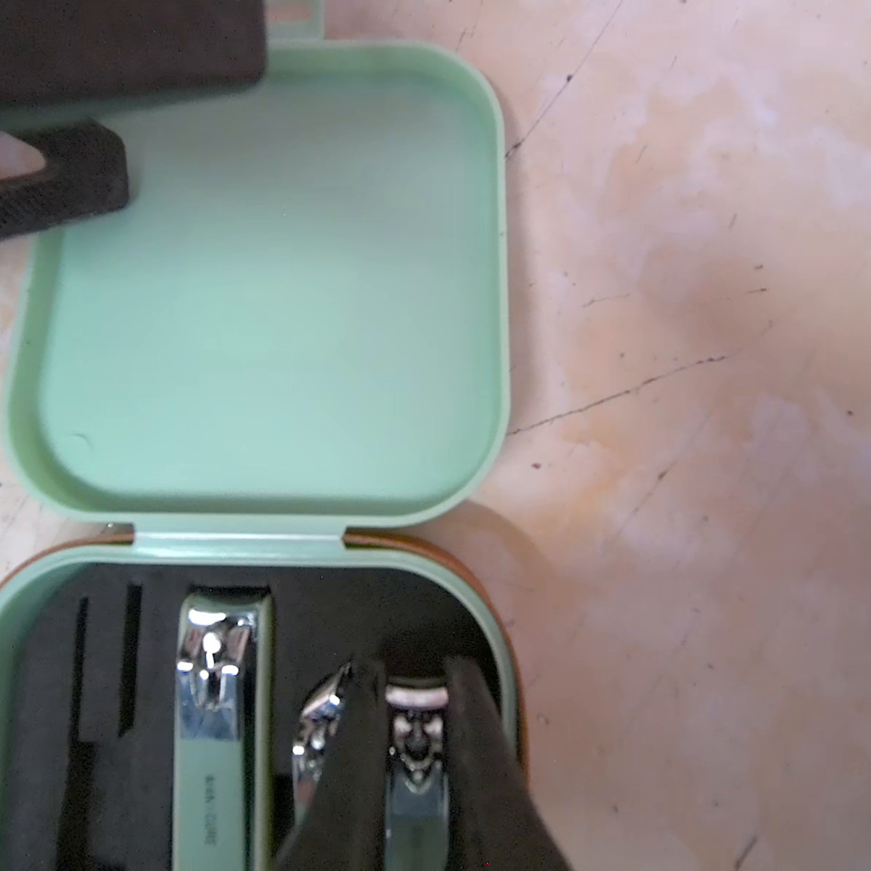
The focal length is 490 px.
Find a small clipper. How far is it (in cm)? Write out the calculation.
Location: (221, 806)
Edges: (176, 732), (268, 732)
Apparent size = 268 − 176 = 92 px
Physical size ≈ 1.9 cm
Distance = focal length × physical size ÷ apparent size = 490 × 1.9 ÷ 92 = 10.1 cm
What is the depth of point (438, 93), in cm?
12.6
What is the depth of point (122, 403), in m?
0.116
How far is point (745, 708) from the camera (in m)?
0.109
